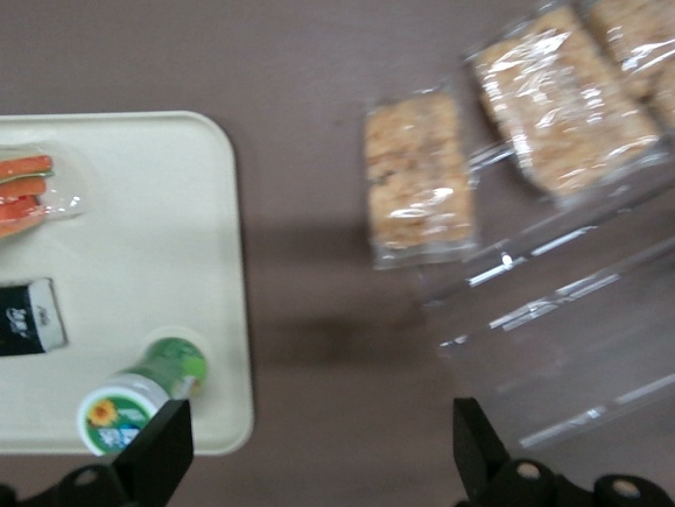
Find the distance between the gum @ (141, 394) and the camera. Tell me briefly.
It's 28.2 cm away.

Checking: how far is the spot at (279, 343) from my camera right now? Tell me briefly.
Estimated at 35.5 cm.

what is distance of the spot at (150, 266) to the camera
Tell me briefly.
It's 34.7 cm away.

